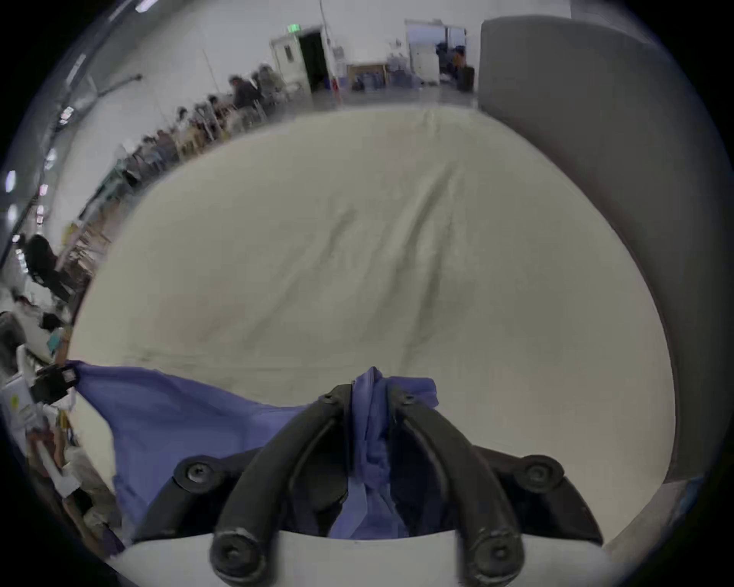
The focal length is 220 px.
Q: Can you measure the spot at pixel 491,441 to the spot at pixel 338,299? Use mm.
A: ~228 millimeters
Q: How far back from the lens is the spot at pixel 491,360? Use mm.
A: ~195 millimeters
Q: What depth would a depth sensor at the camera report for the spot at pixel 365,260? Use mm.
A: ~277 millimeters
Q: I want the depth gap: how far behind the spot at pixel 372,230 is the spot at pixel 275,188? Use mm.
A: ~108 millimeters
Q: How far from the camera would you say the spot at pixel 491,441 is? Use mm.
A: ~154 millimeters
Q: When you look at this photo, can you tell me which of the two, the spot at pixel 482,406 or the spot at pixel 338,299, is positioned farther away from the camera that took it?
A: The spot at pixel 338,299
